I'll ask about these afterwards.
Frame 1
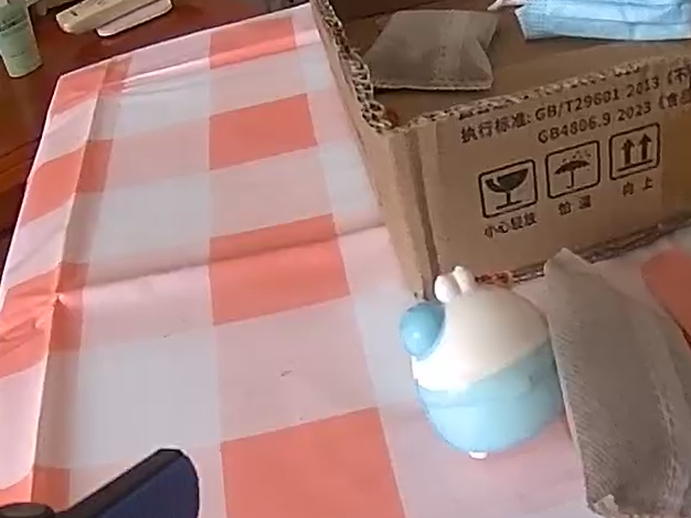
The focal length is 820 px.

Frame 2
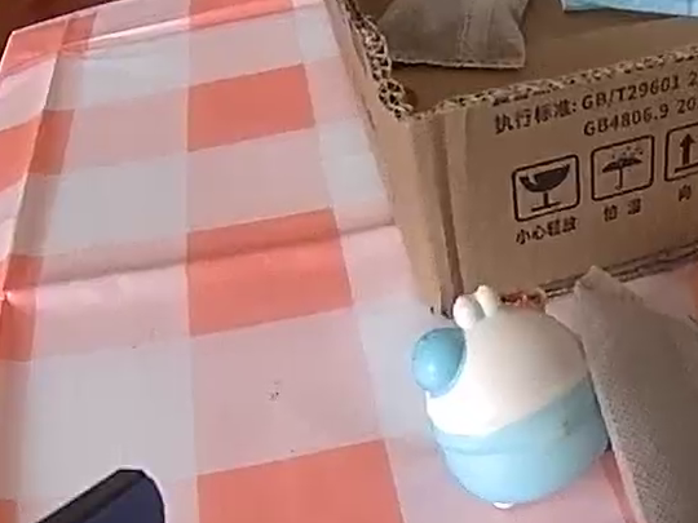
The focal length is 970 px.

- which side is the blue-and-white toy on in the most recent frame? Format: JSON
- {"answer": "right"}
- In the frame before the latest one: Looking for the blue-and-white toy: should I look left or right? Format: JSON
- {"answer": "right"}
